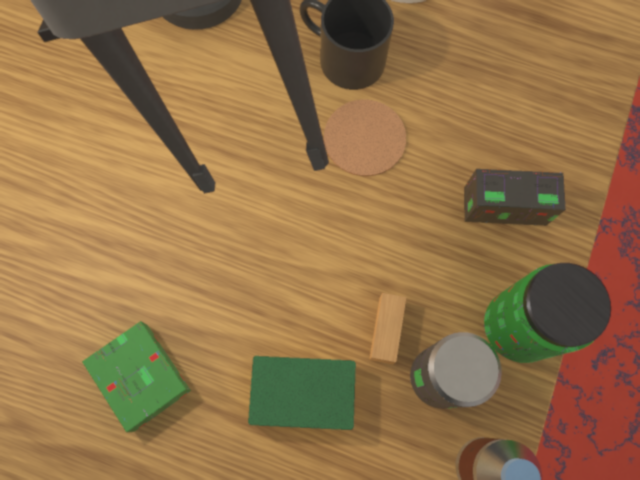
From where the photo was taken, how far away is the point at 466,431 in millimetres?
677

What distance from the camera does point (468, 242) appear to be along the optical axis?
734 mm

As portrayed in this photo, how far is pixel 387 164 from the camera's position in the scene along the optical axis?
2.474ft

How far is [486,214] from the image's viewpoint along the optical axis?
710mm

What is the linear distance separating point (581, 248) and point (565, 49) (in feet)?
0.847

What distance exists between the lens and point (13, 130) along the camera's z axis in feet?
2.509

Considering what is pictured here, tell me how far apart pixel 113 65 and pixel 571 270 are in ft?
1.456

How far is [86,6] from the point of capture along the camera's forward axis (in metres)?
0.248

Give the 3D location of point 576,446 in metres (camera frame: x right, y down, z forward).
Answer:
(0.537, 0.433, 1.343)

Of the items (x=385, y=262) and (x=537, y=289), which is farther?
(x=385, y=262)

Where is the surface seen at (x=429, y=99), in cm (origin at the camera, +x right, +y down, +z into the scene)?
(13.4, -17.1, 78.2)

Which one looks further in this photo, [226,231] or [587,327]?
[226,231]

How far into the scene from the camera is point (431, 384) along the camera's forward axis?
57.9cm

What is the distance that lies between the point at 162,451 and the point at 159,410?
46mm

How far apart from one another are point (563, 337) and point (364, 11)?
437 millimetres

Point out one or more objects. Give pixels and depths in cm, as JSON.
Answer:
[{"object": "can", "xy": [456, 372], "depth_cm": 57.4}, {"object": "jar", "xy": [548, 313], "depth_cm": 56.8}]

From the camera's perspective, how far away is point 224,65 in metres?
0.791
